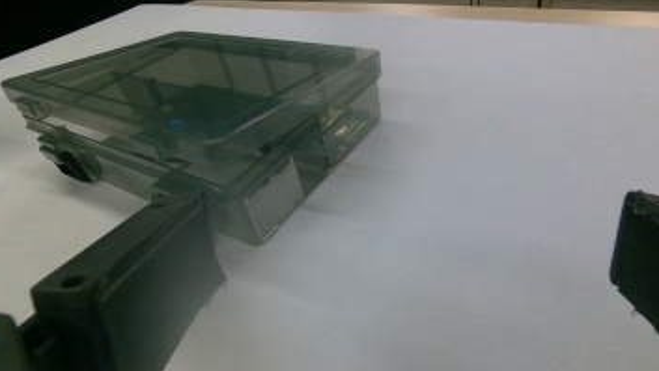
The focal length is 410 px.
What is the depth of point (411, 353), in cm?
14.8
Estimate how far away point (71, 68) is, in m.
0.271
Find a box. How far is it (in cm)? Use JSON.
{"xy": [282, 110], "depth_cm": 19.0}
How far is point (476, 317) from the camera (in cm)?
15.5
